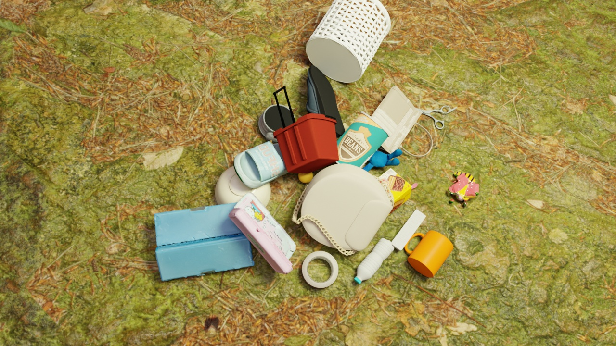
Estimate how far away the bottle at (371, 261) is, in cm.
114.8
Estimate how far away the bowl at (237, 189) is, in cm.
116.7
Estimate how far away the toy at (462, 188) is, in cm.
124.5
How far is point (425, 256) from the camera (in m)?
1.123
